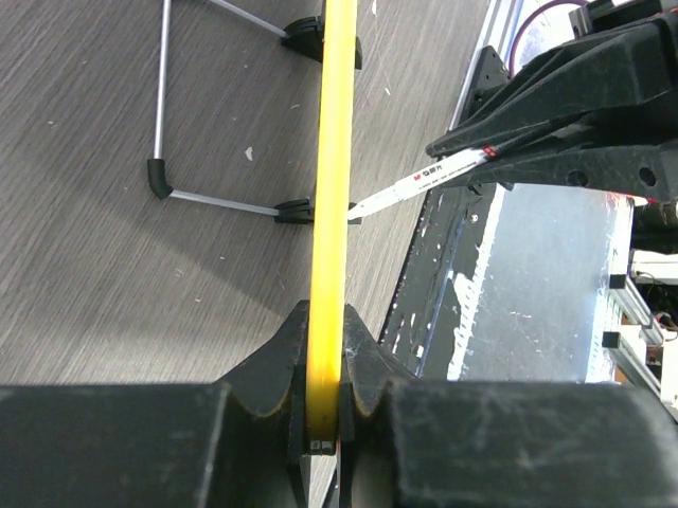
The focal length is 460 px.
I need to move sideways to line up with the white marker near 457,164, and the move is seven centimetres right.
Only counting the approach direction, the white marker near 457,164 is forward of the fingertip plane by ten centimetres.
